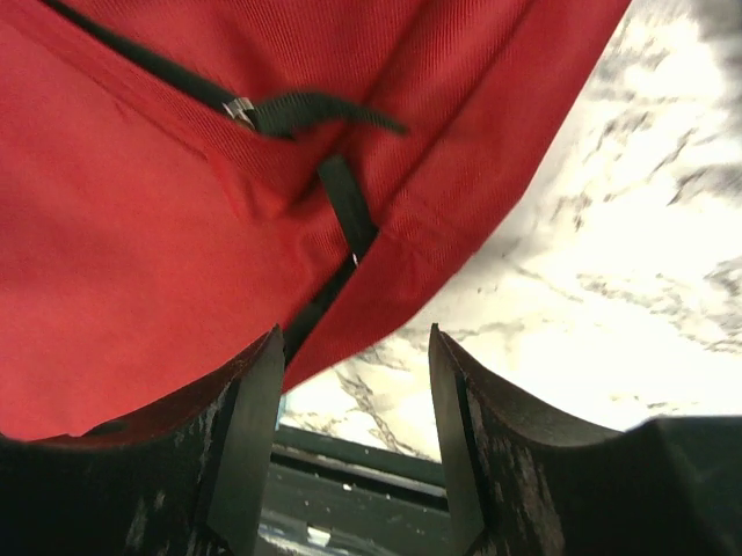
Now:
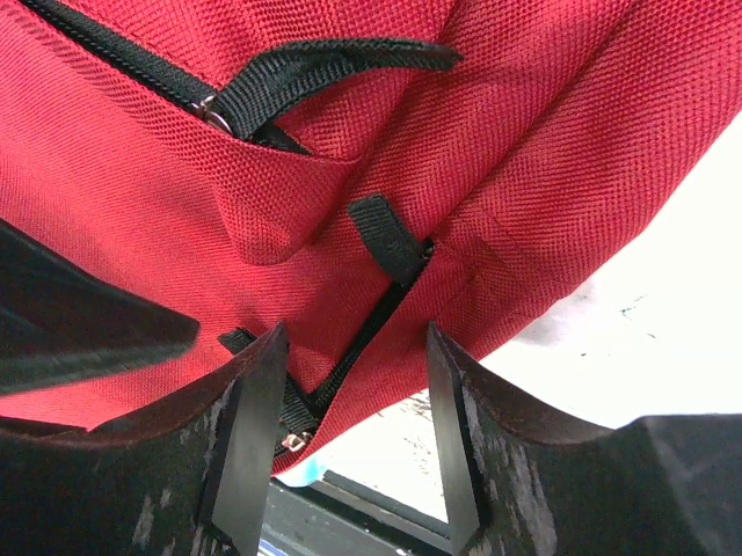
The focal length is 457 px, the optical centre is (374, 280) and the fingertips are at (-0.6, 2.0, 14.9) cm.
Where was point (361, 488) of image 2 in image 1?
[309, 439]
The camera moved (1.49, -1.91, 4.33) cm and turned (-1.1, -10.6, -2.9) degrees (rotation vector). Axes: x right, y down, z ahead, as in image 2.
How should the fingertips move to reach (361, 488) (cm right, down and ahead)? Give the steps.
In image 1: (309, 439)
Lens distortion: small
Without the rotation = (309, 439) rotated by (1.1, 10.6, 2.9) degrees = (387, 426)
Parallax in y = 426 - 488 = -62 px
Pixels from centre = 426 - 280 = 146 px
Depth = (focal length × move down - pixels from centre × move ahead) / parallax = (457 × (-1.91) - 146 × 4.33) / (-62) = (-872.87 - 632.18) / (-62) = -1505.05 / (-62) = 24.3 cm
Right of the camera = (x - centre x) × depth / focal length = (361 - 374) × 24.3 / 457 = -0.7 cm
Down from the camera = (y - centre y) × depth / focal length = (488 - 280) × 24.3 / 457 = 11.1 cm
From the fingertips = (right, down, depth) - fingertips = (-0.7, 11.1, 24.3) - (-0.6, 2.0, 14.9) = (-0.1, 9.1, 9.4) cm
Between the fingers? no
